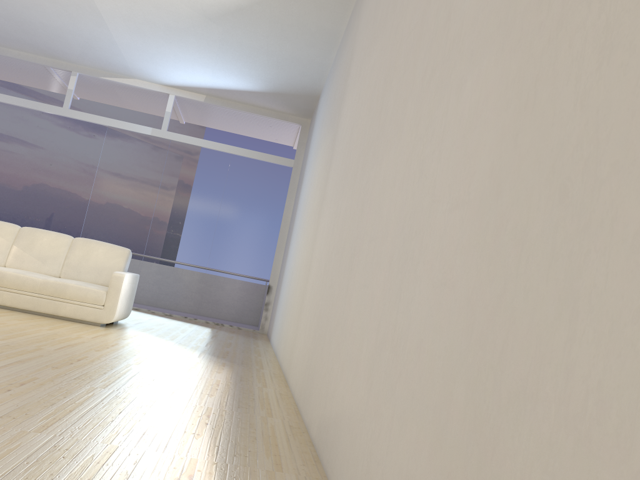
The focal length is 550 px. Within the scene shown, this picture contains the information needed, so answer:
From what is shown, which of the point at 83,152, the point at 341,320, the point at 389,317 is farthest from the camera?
the point at 83,152

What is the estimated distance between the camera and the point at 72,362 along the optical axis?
3.44 metres

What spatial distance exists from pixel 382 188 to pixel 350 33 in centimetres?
345

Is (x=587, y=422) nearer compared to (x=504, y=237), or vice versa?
(x=587, y=422)

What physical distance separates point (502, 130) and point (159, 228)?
815 centimetres

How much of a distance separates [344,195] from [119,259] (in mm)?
3749

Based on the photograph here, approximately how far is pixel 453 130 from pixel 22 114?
13.7 m

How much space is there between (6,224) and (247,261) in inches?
143

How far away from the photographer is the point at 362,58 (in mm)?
3873

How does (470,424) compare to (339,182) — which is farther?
(339,182)

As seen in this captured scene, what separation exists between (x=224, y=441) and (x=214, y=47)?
5.86 meters

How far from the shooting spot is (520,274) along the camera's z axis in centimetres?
95

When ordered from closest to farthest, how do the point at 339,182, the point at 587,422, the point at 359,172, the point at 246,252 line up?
the point at 587,422
the point at 359,172
the point at 339,182
the point at 246,252

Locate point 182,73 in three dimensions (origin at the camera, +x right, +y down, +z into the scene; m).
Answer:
(-2.04, -2.47, 8.23)

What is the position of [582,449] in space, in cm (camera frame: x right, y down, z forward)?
(33, 26, 70)

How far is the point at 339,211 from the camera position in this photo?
11.1 feet

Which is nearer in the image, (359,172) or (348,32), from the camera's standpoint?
(359,172)

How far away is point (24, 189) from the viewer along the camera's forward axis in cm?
1292

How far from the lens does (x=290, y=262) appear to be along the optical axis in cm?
688

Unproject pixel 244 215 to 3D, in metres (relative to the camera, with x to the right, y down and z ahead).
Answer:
(-1.23, -0.39, 8.95)

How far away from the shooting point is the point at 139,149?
8824mm

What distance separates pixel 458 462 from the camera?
104cm

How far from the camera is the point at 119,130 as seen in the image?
8.81 metres
